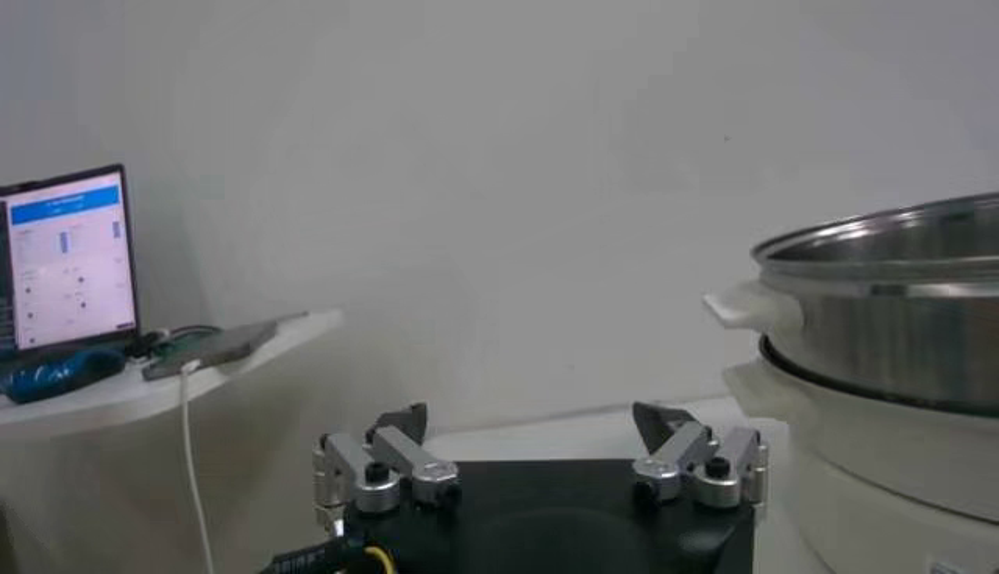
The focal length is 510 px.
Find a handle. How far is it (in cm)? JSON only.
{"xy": [754, 308], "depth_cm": 31.8}
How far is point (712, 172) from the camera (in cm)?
63.7
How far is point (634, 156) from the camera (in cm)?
64.9
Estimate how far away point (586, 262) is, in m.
0.680
